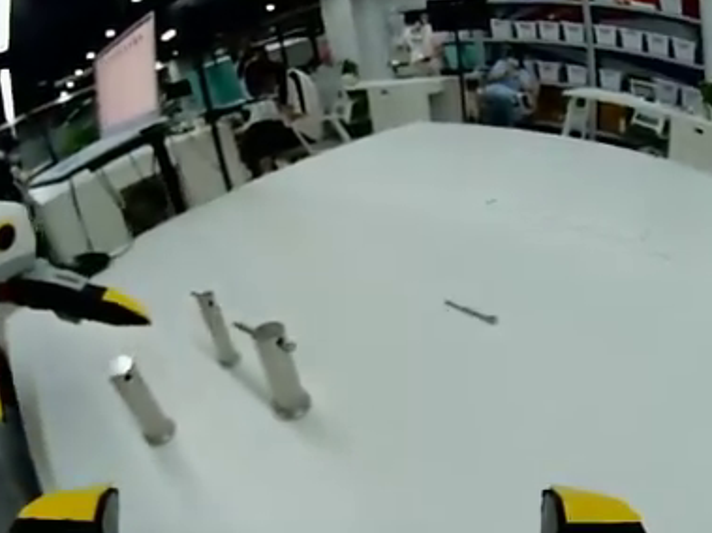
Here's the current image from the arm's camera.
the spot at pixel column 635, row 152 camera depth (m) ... 0.779
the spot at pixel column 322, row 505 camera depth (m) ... 0.184
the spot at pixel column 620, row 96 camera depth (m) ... 2.471
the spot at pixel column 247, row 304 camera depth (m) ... 0.371
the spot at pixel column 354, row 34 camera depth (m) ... 5.352
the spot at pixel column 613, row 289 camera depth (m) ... 0.320
